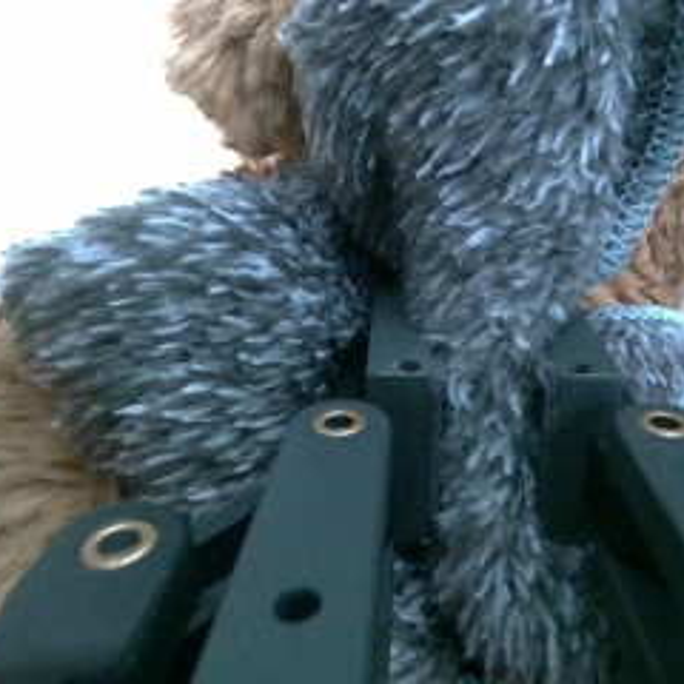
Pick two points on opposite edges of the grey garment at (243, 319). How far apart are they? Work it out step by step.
Real size ~ 5.1 cm
Edge pixels: (61, 401), (358, 269)
Size in the image = sqrt((358 - 61)**2 + (401 - 269)**2) = 325 px
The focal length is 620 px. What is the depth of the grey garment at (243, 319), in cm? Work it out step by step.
Depth = focal length * real size / size in the image = 620 * 5.1 / 325 = 9.7 cm
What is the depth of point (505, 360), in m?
0.087
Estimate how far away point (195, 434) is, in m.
0.094
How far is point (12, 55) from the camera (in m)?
0.269
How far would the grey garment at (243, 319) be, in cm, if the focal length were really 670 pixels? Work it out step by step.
Depth = focal length * real size / size in the image = 670 * 5.1 / 325 = 10.5 cm
